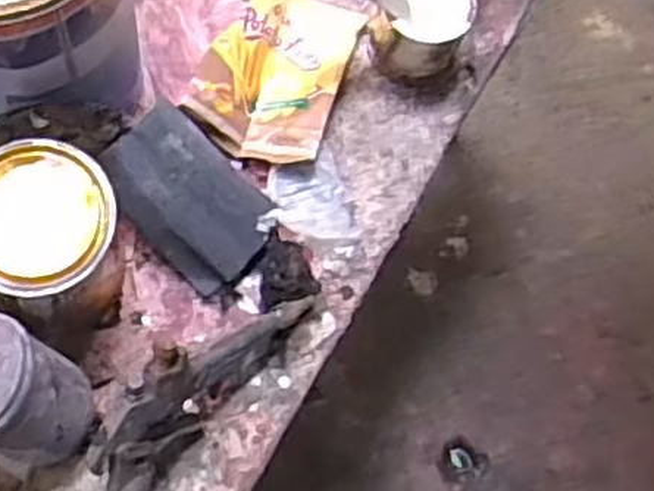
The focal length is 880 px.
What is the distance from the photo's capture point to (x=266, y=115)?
743mm

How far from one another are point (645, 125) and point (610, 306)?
1.027 ft

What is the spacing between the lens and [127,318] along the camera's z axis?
2.235ft

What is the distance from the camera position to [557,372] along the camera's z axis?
57.54 inches

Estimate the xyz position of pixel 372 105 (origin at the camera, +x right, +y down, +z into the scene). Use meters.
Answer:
(0.036, -0.120, 0.765)

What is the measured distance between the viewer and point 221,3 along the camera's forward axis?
77.1cm

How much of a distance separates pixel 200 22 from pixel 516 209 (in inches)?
34.44

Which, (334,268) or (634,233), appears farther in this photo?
(634,233)

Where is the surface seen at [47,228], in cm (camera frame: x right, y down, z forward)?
(-18.3, -1.1, 55.8)

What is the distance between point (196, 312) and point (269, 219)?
0.093 m

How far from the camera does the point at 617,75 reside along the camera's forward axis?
157.9 cm

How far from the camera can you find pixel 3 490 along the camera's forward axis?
0.621 m

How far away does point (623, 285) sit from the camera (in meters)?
1.539

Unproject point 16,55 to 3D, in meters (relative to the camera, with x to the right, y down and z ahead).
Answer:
(-0.202, -0.125, 0.547)

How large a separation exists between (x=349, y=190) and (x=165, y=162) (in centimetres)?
16.2

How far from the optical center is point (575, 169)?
158.9cm

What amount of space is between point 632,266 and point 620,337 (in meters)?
0.121

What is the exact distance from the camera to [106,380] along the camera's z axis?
0.665 meters

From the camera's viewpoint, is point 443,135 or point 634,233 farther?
point 634,233

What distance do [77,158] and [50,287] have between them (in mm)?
87
